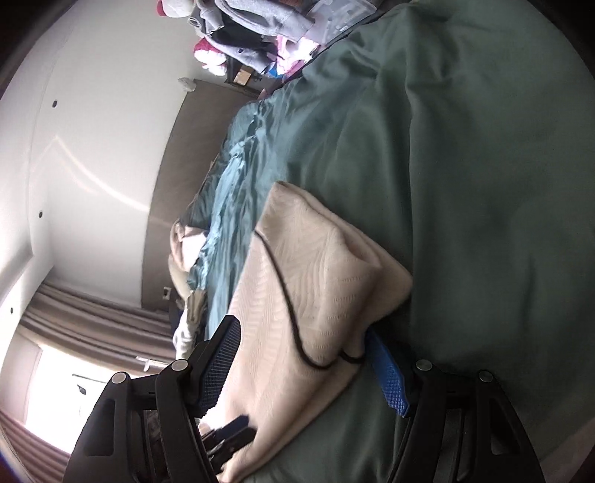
far object the point at [380, 282] vs the point at [119, 268]:
The point at [119, 268]
far object the point at [187, 267] vs the point at [490, 168]:
The point at [187, 267]
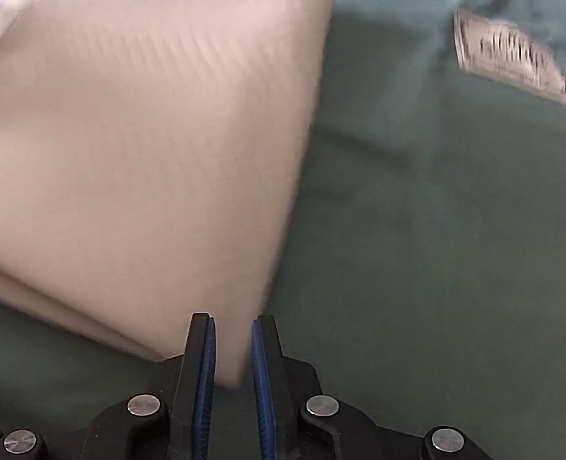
far object the point at [544, 127] vs the point at [277, 294]:
The point at [544, 127]
far object the point at [565, 300] vs the point at [500, 431]:
The point at [565, 300]
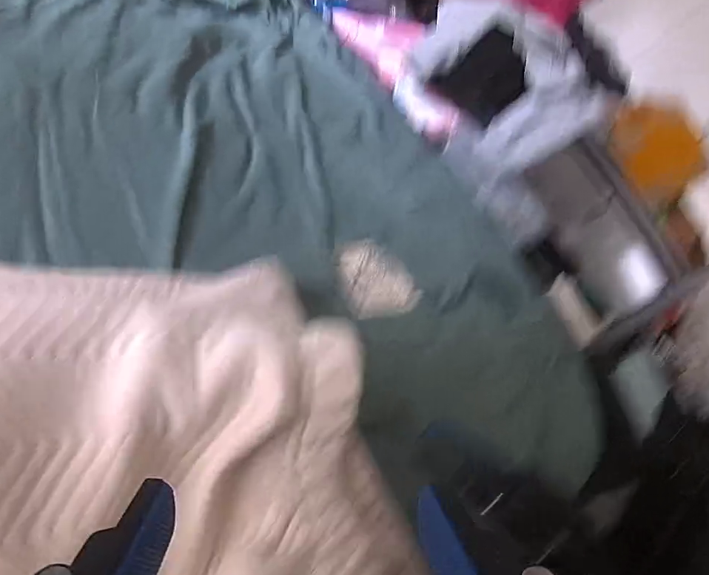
far object the point at [390, 80] vs the point at [601, 370]:
The point at [390, 80]
far object the point at [438, 400] vs the point at [124, 336]:
The point at [438, 400]
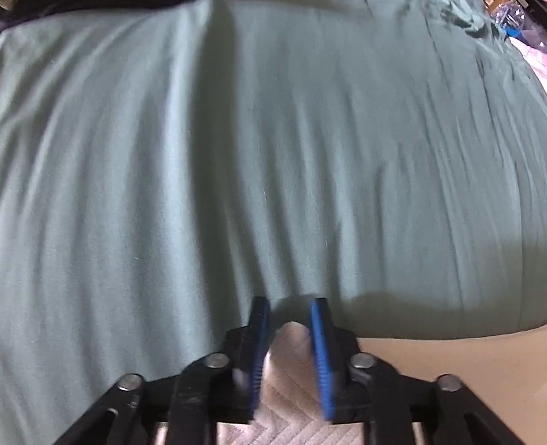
far object the point at [227, 139] vs the point at [352, 58]:
The point at [352, 58]
